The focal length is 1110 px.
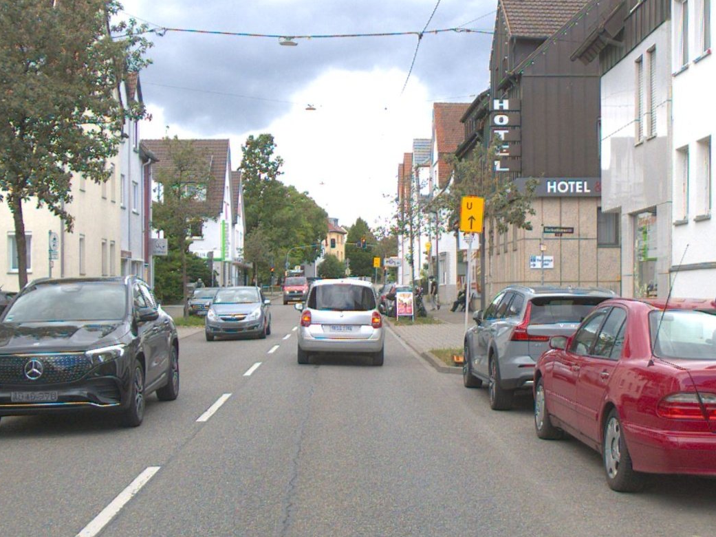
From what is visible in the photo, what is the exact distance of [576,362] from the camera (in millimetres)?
9981

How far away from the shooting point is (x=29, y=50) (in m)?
21.2

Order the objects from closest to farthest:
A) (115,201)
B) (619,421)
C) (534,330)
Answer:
1. (619,421)
2. (534,330)
3. (115,201)

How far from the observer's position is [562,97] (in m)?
38.7

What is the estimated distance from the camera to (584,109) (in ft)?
127

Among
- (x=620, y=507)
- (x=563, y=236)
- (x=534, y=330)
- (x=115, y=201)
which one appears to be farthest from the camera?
(x=115, y=201)

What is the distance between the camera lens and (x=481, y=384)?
16.5 m

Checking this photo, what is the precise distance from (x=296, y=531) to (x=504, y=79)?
38.0 m

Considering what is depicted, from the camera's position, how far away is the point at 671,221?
2154 centimetres

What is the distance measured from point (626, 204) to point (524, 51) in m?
17.6

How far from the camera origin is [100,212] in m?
42.8

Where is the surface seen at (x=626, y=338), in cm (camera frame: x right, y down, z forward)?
(226, 56, 932)

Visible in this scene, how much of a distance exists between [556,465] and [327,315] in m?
11.0

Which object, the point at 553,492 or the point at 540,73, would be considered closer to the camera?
the point at 553,492

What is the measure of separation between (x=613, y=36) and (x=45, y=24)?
12239 mm

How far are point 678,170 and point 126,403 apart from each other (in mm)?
13208

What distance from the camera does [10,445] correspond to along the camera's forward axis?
36.5 feet

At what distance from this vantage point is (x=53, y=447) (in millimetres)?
10793

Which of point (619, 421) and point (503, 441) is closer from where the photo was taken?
point (619, 421)

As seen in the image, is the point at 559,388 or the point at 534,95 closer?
the point at 559,388

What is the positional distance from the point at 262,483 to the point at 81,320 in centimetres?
633

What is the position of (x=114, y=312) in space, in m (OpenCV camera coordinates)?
(-3.13, 0.54, 14.30)

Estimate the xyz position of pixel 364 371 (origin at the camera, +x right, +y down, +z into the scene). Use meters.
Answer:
(0.12, 1.79, 20.17)
